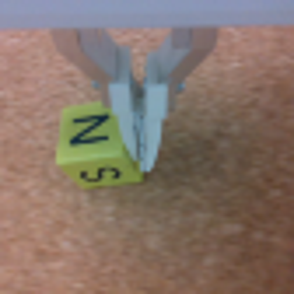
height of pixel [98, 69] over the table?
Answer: 4.1 centimeters.
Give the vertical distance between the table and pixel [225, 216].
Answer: 0.0 centimeters.
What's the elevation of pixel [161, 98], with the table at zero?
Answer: 1.7 centimeters.
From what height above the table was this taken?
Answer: 18.0 centimeters.
